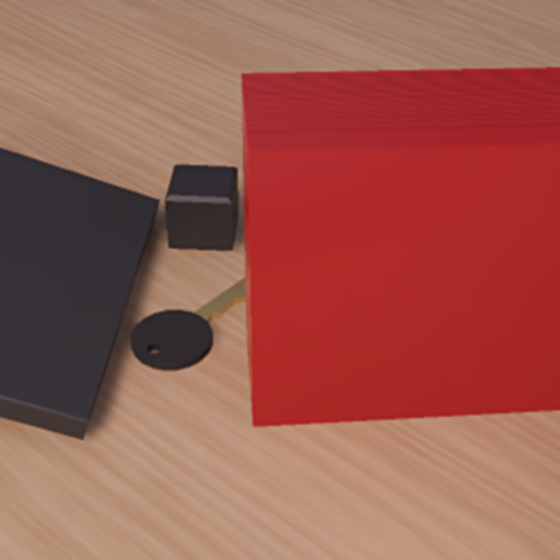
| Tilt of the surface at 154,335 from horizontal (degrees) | 0 |
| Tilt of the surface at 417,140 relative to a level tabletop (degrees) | 1 |
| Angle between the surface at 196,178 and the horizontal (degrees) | 0 |
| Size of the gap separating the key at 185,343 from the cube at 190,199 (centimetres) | 1.6 |
